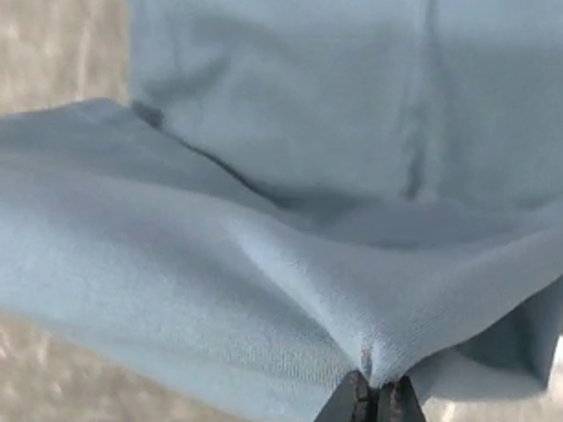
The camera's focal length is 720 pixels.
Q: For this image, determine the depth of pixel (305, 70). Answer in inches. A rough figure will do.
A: 14
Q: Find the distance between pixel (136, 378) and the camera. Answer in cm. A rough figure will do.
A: 46
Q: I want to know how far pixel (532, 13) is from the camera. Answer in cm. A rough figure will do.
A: 29
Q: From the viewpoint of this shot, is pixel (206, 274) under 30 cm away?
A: yes
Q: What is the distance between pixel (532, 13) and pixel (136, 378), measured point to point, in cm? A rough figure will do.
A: 32
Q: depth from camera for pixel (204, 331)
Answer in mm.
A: 176
